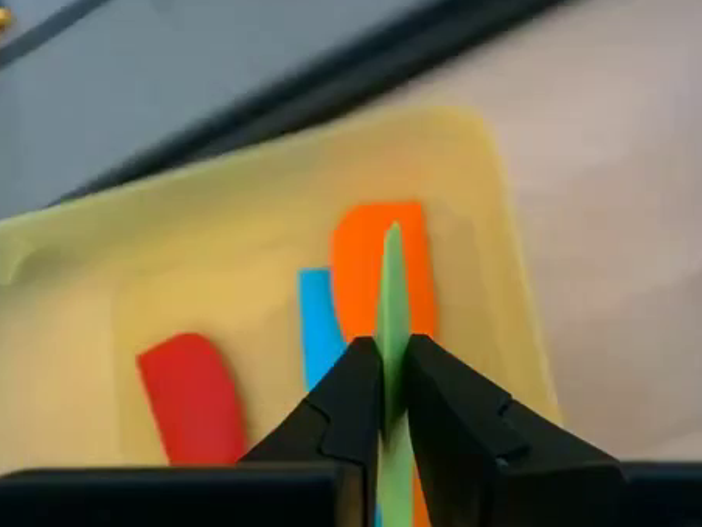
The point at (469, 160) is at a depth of 8 in.
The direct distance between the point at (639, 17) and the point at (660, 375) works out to 5 in.
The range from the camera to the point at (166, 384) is 8 in.
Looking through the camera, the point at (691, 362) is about 7 in away.
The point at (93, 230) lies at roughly 9 in from the camera.
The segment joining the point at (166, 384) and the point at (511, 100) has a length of 7 in.
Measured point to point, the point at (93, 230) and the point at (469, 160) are 7 in apart.
